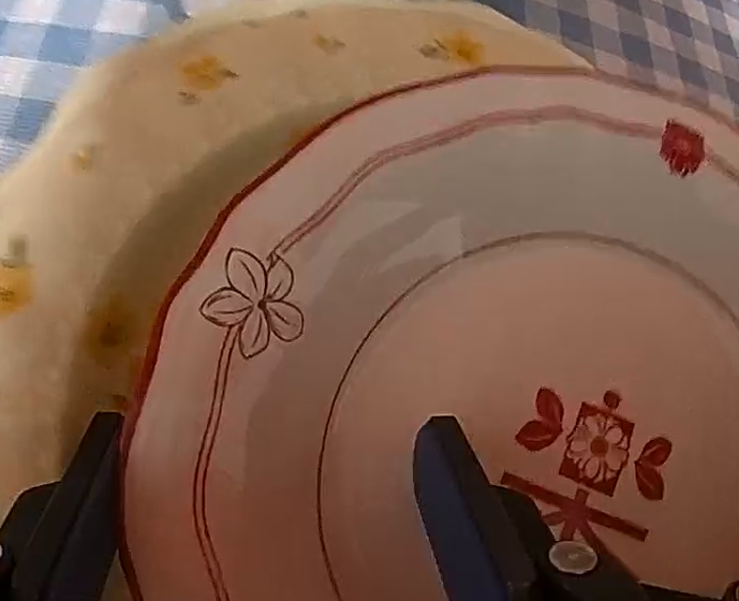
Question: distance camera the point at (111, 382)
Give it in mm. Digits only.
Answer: 126

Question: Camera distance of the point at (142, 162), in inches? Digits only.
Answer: 5.2

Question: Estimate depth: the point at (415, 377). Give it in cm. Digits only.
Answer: 13.5

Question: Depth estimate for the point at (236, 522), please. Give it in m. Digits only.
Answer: 0.107

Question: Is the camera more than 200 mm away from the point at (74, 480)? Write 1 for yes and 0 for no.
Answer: 0

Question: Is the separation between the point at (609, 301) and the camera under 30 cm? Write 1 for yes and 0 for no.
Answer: 1

